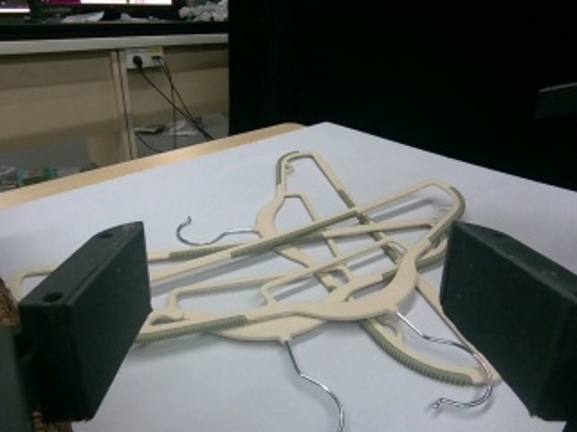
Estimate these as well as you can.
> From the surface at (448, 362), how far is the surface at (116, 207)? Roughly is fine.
About 36 cm.
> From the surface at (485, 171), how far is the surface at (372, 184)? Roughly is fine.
About 19 cm.
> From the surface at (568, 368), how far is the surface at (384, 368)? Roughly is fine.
About 21 cm.
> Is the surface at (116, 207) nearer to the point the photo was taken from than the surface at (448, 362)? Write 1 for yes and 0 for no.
0
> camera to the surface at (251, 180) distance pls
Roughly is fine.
About 51 cm.
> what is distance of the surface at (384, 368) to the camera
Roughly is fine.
About 26 cm.
